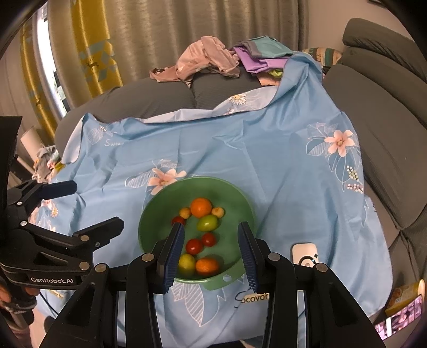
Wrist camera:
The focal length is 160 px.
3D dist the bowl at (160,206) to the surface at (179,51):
94.7 cm.
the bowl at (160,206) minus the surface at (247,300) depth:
9.6 cm.
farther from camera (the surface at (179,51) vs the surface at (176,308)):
The surface at (179,51).
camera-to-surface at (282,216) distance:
33.7 cm.
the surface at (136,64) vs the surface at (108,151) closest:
The surface at (108,151).
